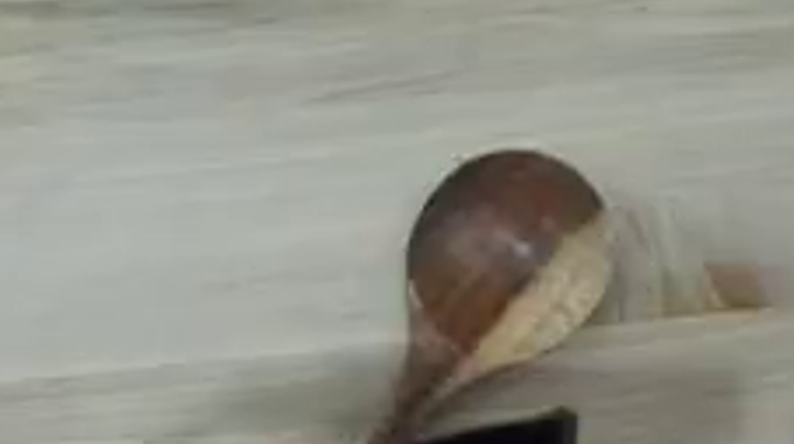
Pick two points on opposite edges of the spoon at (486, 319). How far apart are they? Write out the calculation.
Real size ≈ 5.8 cm
Edges: (406, 300), (565, 338)
Size in the image = √((565 − 406)² + (338 − 300)²) = 163 px
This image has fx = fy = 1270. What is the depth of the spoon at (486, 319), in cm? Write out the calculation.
Distance = focal length × real size ÷ size in the image = 1270 × 5.8 ÷ 163 = 45.2 cm
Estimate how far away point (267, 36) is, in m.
0.468
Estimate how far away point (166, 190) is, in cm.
45.9
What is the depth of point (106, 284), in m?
0.454
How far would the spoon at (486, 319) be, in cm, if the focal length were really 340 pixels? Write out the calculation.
Distance = focal length × real size ÷ size in the image = 340 × 5.8 ÷ 163 = 12.1 cm
